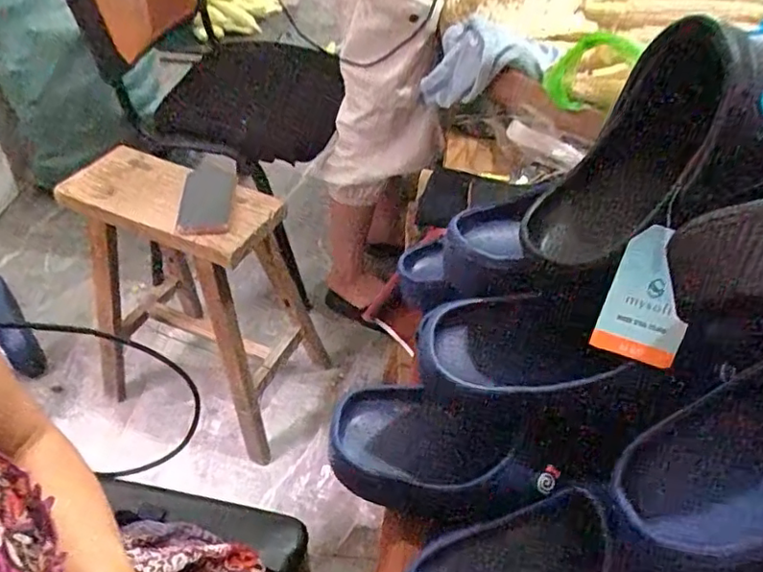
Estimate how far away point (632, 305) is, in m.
0.354
